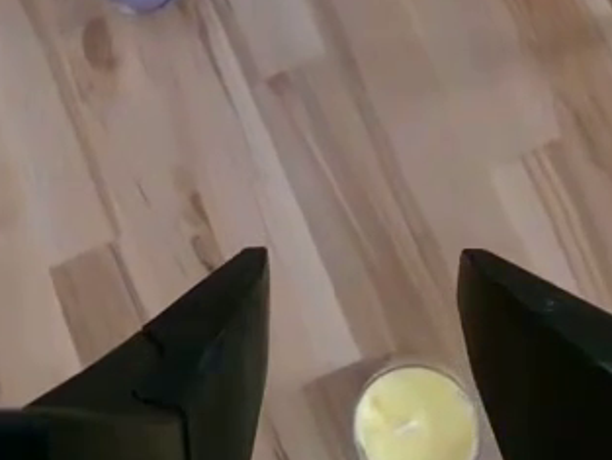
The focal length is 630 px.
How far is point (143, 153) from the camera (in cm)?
32.8
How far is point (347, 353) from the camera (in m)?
0.298
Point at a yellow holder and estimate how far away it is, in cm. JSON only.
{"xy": [415, 431], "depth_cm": 25.6}
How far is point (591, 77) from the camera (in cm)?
30.0
